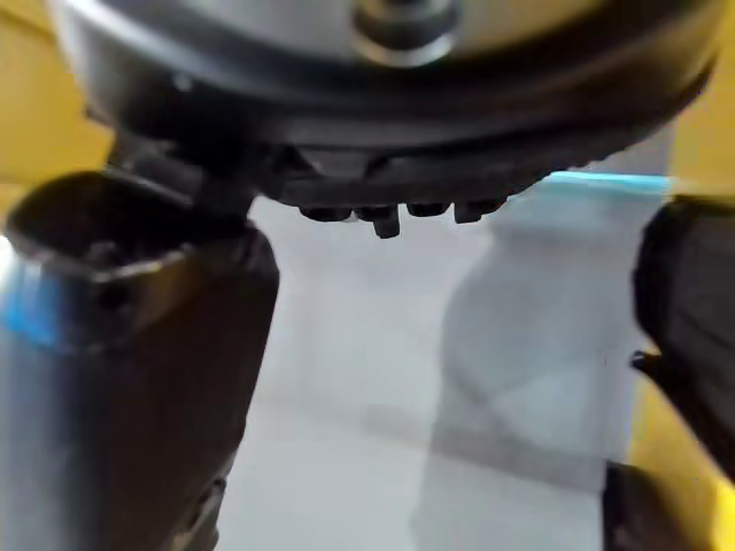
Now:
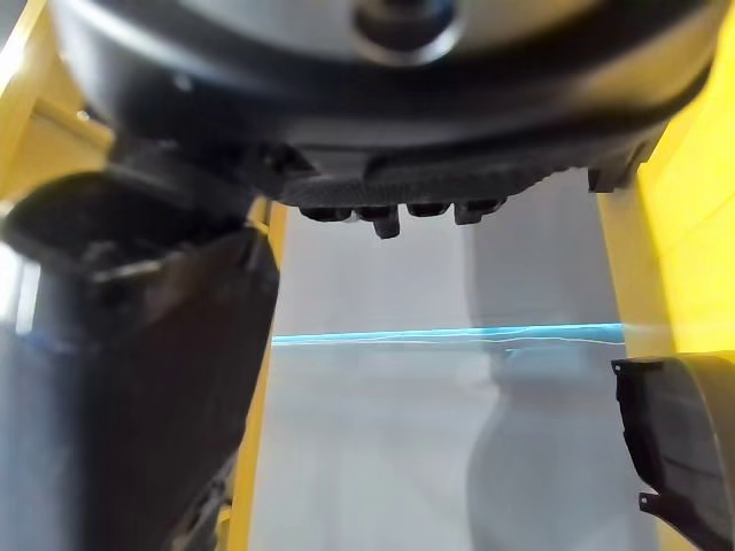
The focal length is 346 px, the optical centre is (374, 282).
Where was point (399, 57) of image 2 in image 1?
moved
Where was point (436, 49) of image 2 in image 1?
moved
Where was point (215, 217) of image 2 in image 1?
on the gripper
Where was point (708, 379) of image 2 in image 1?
out of view
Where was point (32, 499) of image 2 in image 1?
moved
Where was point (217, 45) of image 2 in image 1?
on the gripper
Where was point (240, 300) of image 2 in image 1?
on the gripper
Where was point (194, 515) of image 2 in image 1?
on the gripper
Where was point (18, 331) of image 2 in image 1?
moved
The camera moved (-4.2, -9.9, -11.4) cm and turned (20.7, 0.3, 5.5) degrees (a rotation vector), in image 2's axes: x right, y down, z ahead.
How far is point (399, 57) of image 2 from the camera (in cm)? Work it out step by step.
Match in image 1: it moved, so can't triangulate
Estimated depth ~ 4.5 cm
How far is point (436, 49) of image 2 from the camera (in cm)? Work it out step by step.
Match in image 1: it moved, so can't triangulate
Estimated depth ~ 4.5 cm
